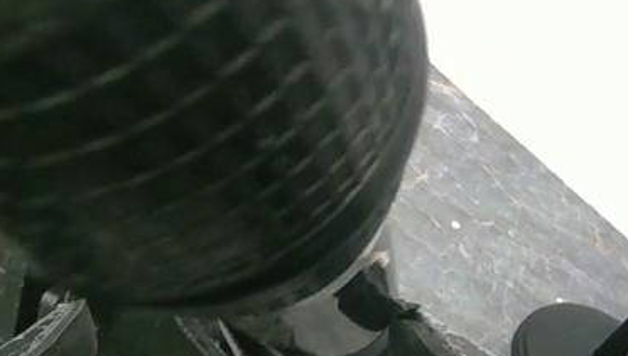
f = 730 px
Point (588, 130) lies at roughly 27.6 in from the camera.
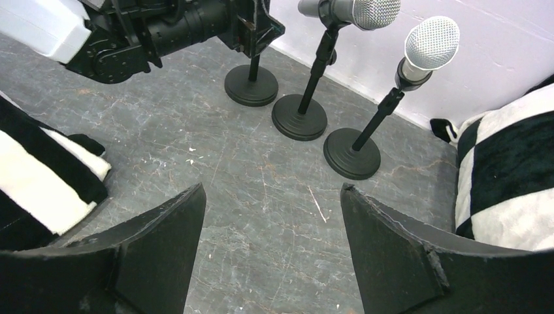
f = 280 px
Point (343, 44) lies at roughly 24.8 in from the camera.
